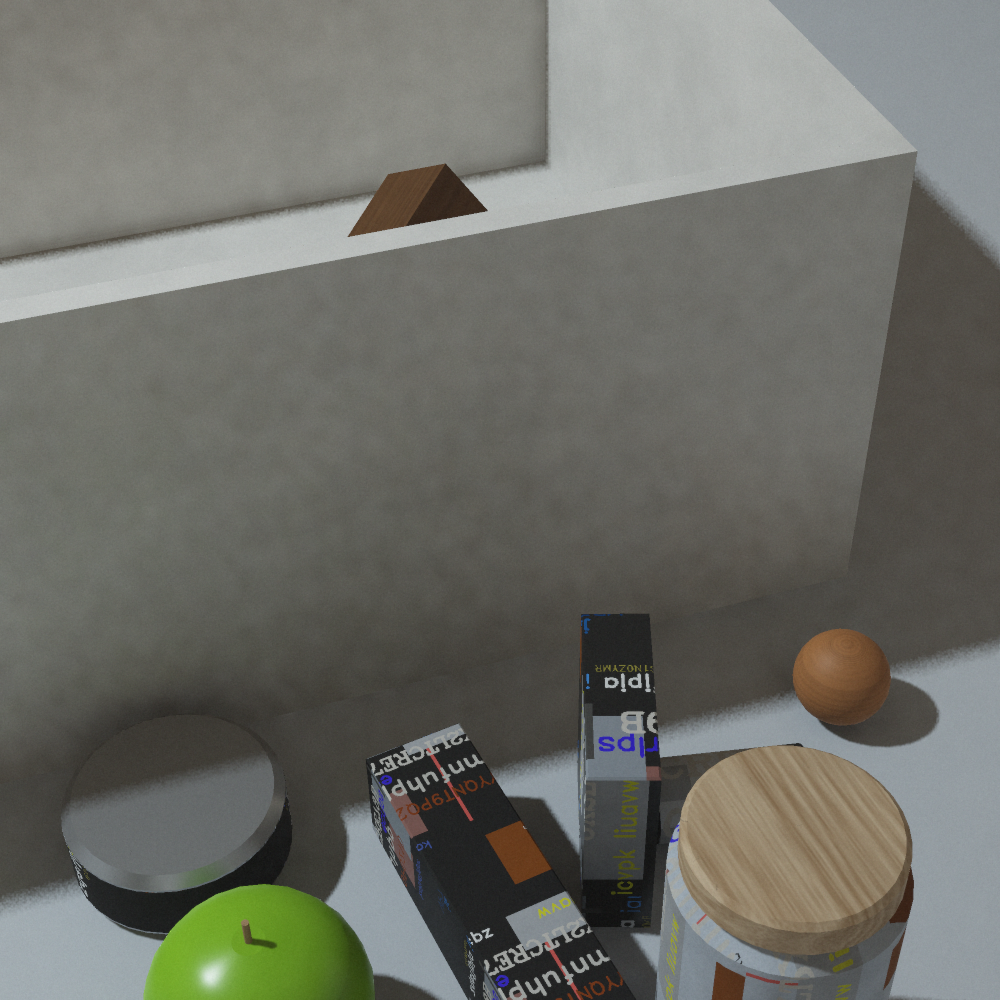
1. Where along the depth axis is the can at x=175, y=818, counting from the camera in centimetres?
Roughly 64.2 cm
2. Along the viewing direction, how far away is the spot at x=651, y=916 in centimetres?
Roughly 64.8 cm
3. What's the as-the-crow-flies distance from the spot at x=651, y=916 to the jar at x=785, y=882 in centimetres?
Roughly 16.4 cm
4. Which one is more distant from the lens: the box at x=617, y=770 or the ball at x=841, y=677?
The ball
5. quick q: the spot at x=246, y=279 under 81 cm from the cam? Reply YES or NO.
YES
